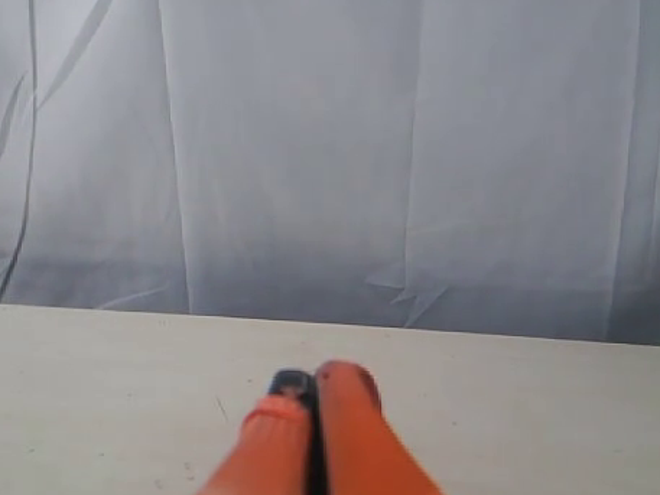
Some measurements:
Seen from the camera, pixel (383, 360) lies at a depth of 68.6 cm.
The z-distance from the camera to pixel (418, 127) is 69.7 cm.
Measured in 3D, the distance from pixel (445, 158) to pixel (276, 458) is 64.5 cm.
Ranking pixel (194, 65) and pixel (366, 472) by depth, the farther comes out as pixel (194, 65).
